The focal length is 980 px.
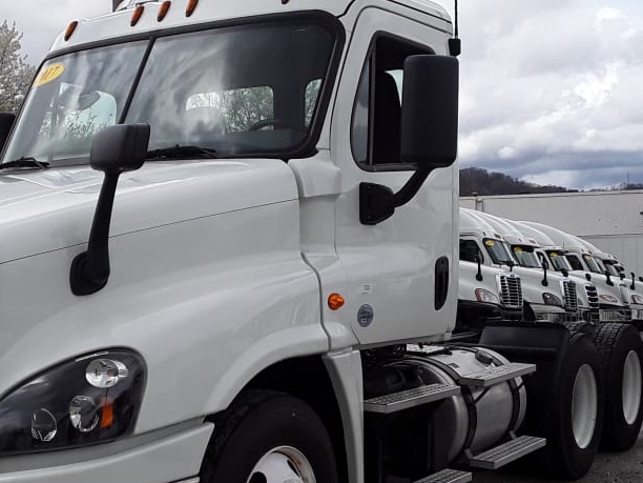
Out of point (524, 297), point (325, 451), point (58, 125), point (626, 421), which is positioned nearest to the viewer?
point (325, 451)

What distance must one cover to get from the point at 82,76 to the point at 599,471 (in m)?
5.00

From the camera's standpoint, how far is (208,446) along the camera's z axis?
356cm

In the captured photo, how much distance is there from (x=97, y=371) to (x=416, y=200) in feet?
7.64

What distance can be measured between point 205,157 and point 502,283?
12.6 m

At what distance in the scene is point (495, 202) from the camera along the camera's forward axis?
158 feet

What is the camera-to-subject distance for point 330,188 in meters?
4.39

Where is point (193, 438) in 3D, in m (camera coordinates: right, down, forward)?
(-0.45, 0.69, 3.40)

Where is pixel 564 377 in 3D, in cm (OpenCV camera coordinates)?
(166, 93, 688)

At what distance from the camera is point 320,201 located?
4.37 meters

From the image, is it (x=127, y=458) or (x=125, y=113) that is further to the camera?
(x=125, y=113)

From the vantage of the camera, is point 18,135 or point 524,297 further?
point 524,297

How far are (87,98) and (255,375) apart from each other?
1845 millimetres

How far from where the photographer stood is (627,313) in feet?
32.9

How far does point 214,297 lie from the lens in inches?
144

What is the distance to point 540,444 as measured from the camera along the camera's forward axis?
20.9 ft

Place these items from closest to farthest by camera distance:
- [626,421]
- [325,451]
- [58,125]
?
[325,451], [58,125], [626,421]

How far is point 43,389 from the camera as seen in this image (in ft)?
10.2

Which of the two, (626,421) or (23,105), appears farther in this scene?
(626,421)

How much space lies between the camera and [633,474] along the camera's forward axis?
7572mm

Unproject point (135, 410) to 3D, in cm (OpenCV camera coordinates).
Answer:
(-61, 56, 319)

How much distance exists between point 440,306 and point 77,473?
104 inches

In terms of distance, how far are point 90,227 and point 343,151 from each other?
1.46 meters
